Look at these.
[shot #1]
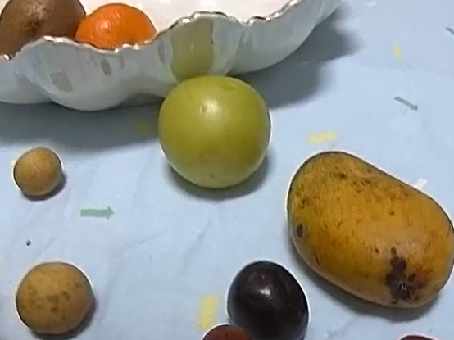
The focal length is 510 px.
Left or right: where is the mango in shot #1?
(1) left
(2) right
(2)
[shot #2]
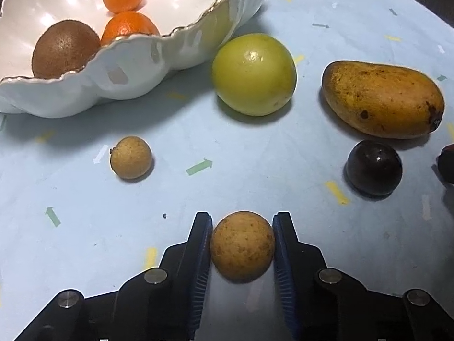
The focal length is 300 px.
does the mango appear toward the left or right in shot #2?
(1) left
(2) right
(2)
